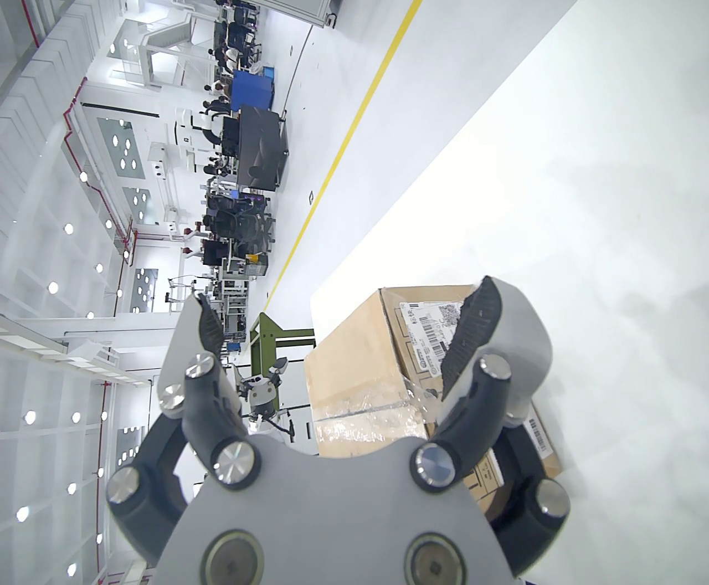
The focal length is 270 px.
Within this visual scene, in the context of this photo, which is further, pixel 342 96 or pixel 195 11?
pixel 195 11

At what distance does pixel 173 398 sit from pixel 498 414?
9.2 cm

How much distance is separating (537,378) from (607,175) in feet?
0.918

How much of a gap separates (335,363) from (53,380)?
6.785m

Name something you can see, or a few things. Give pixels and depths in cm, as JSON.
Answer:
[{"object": "box", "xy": [358, 367], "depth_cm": 33.9}]

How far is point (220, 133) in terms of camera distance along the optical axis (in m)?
3.612

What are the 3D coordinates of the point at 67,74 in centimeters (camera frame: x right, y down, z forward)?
(-456.4, -343.7, 385.5)

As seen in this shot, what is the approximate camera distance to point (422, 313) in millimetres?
316

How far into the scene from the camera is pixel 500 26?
93.7cm

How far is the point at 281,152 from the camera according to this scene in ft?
12.608

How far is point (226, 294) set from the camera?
5.707 metres

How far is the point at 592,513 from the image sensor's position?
0.760 feet

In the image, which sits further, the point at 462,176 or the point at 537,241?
the point at 462,176

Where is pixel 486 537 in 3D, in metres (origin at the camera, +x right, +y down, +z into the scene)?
(0.028, 0.049, 0.046)

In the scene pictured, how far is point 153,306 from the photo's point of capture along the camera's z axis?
5814mm

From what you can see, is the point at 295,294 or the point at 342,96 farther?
the point at 295,294

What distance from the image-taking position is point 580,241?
0.251 metres

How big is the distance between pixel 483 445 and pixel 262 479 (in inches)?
2.06
